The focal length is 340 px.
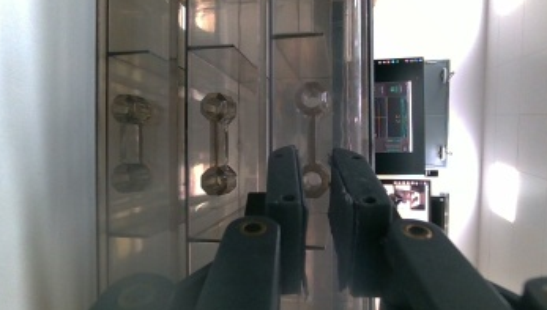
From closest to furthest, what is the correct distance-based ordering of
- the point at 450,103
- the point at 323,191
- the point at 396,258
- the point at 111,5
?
the point at 396,258
the point at 323,191
the point at 111,5
the point at 450,103

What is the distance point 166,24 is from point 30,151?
0.193 ft

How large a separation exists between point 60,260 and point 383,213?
4.37 inches

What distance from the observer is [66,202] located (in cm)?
12.3

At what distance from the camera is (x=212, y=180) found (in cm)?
10.9

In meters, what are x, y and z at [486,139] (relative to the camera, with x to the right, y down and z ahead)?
(2.218, -0.164, 3.490)

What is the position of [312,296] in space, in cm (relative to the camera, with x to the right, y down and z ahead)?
(1.2, 4.2, 10.1)

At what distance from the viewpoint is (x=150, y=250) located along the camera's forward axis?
11.8cm

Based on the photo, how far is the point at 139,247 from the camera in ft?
0.39

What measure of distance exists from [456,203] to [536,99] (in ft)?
4.64

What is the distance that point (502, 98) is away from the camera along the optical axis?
321.1 cm

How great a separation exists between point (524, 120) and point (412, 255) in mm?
3620

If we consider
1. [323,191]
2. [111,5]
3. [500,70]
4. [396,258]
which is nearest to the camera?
[396,258]

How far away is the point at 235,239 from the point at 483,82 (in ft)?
13.25

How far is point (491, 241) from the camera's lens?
348.8cm

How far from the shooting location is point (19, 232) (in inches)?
4.16

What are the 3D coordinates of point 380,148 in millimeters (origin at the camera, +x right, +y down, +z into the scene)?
(566, -33, 1794)

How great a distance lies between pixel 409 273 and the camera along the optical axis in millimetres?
58

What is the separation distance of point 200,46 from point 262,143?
37 millimetres

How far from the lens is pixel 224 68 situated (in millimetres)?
107

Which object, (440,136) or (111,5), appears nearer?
(111,5)

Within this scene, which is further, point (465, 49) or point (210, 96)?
point (465, 49)

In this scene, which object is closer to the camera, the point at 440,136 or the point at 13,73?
the point at 13,73
